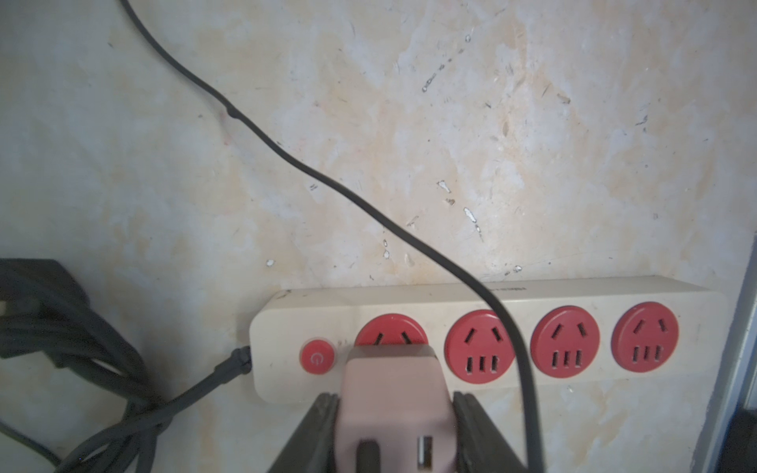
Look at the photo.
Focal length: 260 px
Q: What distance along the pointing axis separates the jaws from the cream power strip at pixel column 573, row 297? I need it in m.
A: About 0.043 m
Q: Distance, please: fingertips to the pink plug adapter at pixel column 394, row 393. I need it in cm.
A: About 1.4 cm
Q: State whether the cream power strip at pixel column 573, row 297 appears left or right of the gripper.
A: Right
